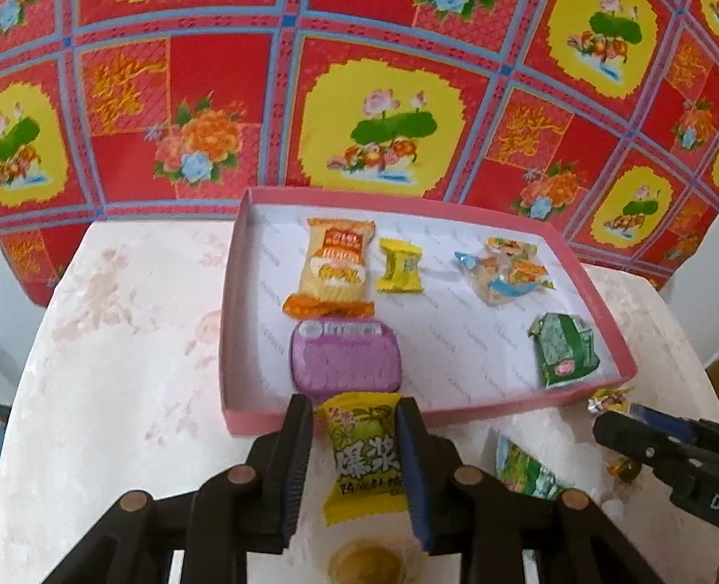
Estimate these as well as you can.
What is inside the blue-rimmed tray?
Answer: The tray's rim is pink, not blue, and it holds several wrapped snacks and a purple case.
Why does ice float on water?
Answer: Ice floats because it is less dense than liquid water.
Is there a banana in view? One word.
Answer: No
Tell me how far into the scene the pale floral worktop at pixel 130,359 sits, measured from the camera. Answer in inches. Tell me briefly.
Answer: Around 6.7in.
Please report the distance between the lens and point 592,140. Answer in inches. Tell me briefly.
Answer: Roughly 9.7in from the viewpoint.
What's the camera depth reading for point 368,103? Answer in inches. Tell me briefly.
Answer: The depth is 8.6in.
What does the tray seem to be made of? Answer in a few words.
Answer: Cardboard, by the look of it
